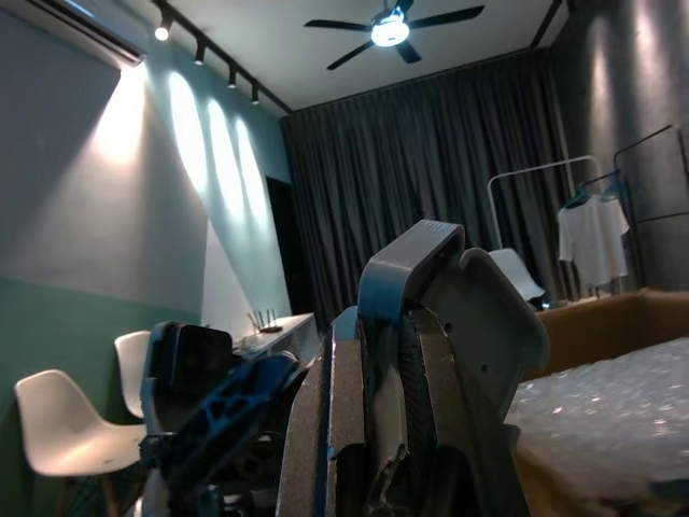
[INFO] the spot at (419, 395) depth (from camera) (m): 0.075
[INFO] the spot at (380, 269) distance to camera (m): 0.111
[INFO] the spot at (341, 394) observed depth (m): 0.075
[INFO] straight-line distance the spot at (419, 395) to the spot at (341, 394) (m): 0.013
